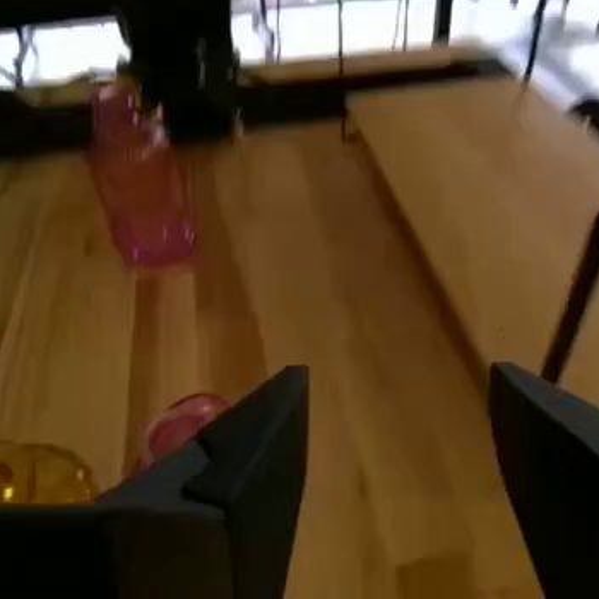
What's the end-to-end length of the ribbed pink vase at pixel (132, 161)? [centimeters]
approximately 13.3 centimeters
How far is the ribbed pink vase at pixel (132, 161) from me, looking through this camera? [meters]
approximately 0.385 meters
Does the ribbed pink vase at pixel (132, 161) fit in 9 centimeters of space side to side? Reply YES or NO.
YES
